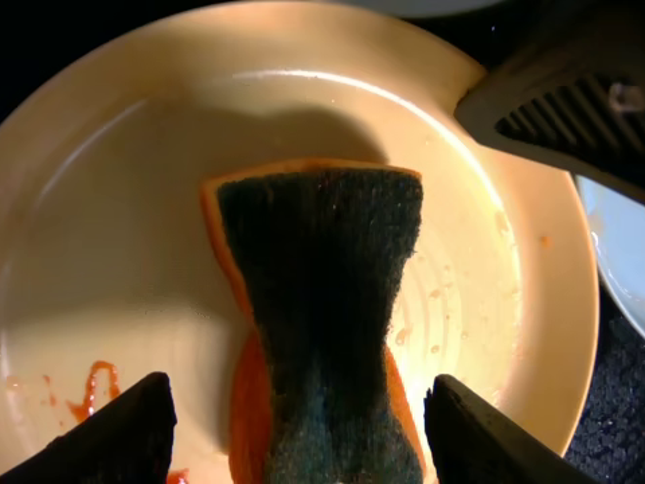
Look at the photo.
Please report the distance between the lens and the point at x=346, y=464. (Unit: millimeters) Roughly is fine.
about 111 mm
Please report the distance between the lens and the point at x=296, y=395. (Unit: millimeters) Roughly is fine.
about 103 mm
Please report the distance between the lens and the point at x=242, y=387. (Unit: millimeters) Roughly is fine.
about 125 mm
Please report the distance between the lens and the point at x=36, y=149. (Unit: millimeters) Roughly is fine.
about 99 mm
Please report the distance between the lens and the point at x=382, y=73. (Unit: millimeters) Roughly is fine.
about 120 mm
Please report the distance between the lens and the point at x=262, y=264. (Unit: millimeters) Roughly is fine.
about 95 mm
